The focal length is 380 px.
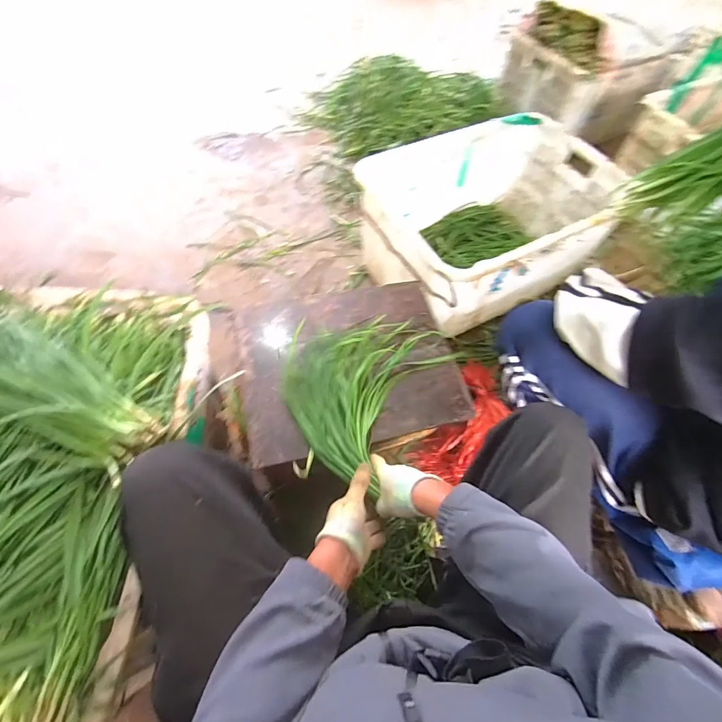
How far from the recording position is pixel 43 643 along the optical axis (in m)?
0.456

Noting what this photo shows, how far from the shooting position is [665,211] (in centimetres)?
72.3

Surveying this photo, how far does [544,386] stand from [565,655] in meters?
0.424

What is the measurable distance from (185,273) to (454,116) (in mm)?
1167

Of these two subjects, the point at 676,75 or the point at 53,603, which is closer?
the point at 53,603

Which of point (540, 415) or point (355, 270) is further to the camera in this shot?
point (355, 270)

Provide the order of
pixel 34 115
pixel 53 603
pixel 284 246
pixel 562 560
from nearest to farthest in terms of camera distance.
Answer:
pixel 562 560 → pixel 53 603 → pixel 284 246 → pixel 34 115

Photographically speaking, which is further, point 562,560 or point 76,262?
point 76,262

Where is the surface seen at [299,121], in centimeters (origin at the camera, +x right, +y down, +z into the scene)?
(-28.8, -112.7, 178.8)

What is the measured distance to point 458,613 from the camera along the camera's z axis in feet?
1.643

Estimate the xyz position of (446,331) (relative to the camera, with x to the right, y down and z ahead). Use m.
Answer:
(0.241, -0.082, 1.067)

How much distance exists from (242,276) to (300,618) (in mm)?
1059

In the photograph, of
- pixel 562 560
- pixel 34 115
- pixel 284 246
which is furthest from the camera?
pixel 34 115

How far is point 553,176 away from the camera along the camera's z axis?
1185 millimetres

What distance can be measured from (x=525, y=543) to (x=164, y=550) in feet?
1.377

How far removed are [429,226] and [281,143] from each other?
0.833 meters

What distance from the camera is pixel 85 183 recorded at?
4.946ft

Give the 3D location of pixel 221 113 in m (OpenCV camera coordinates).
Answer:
(-0.636, -1.125, 1.729)

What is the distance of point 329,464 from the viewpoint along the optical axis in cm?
67.2

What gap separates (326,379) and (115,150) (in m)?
1.553

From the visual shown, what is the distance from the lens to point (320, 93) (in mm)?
1784

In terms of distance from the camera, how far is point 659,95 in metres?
1.205

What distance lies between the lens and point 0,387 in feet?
1.999
